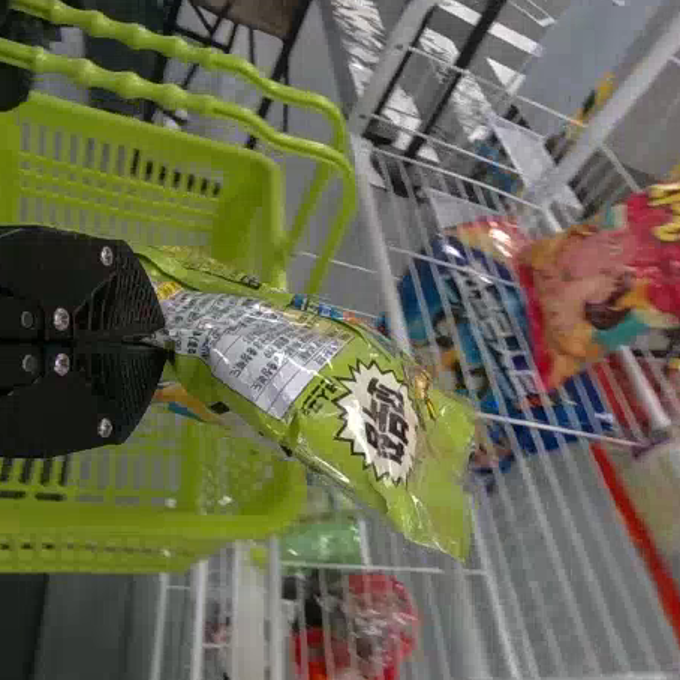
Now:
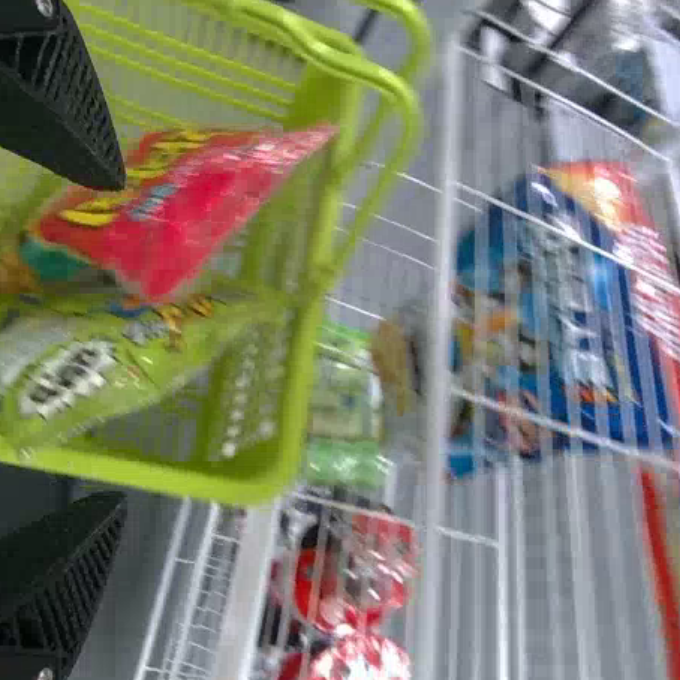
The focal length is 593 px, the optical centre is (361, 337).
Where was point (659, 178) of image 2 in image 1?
[540, 223]
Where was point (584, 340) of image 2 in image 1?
[518, 360]
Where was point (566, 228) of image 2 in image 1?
[479, 274]
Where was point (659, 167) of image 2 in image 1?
[537, 214]
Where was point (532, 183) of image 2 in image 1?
[442, 246]
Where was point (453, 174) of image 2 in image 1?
[384, 240]
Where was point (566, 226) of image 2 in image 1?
[479, 273]
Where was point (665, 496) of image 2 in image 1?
[617, 457]
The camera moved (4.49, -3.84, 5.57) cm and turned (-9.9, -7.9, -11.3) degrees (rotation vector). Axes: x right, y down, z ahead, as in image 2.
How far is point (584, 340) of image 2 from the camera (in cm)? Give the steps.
Same point in image 1: (518, 360)
Lens distortion: small
With the camera's turn undone = (518, 360) rotated by (9.9, 7.9, 11.3) degrees = (612, 297)
Disparity in y = 297 − 340 = -43 px
Pixels from centre = 297 − 337 = -40 px
Depth = (focal length × move down − pixels from centre × move ahead) ÷ disparity = (593 × (-3.84) − (-40) × 5.57) ÷ (-43) = (-2277.12 − (-222.8)) ÷ (-43) = -2054.32 ÷ (-43) = 47.8 cm
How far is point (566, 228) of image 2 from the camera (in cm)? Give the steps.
Same point in image 1: (479, 274)
Lens distortion: small
With the camera's turn undone = (479, 274) rotated by (9.9, 7.9, 11.3) degrees = (593, 198)
Disparity in y = 198 − 228 = -30 px
Pixels from centre = 198 − 337 = -139 px
Depth = (focal length × move down − pixels from centre × move ahead) ÷ disparity = (593 × (-3.84) − (-139) × 5.57) ÷ (-30) = (-2277.12 − (-774.23)) ÷ (-30) = -1502.89 ÷ (-30) = 50.1 cm
